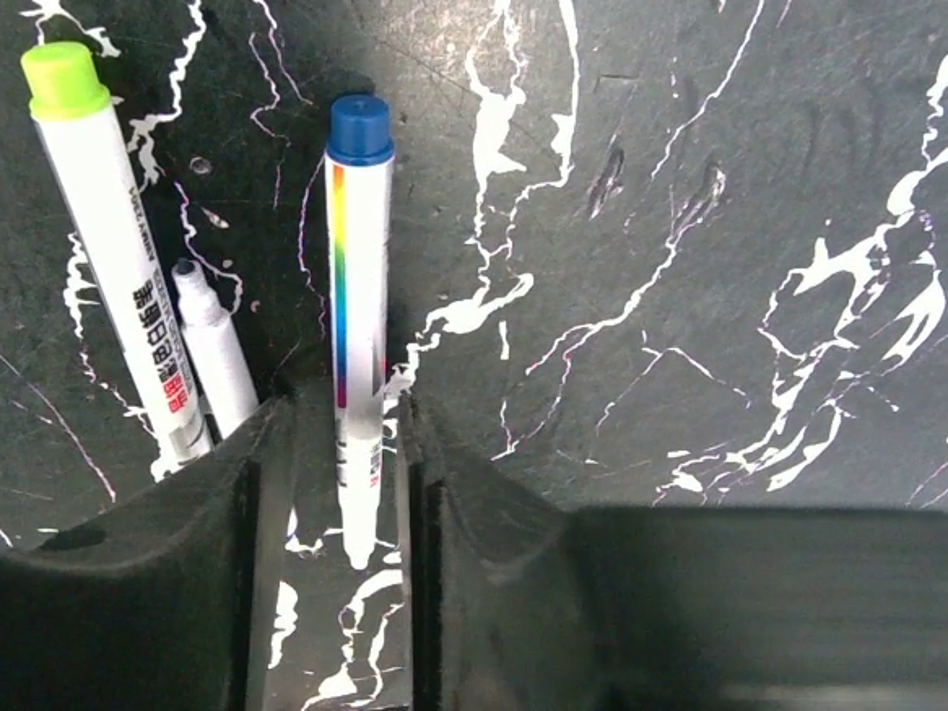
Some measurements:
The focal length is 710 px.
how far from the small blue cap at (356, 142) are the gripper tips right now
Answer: 6.3 cm.
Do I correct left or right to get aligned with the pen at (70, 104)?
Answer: Left.
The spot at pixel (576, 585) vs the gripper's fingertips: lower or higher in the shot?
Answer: Lower.
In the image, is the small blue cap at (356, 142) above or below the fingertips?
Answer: Above.
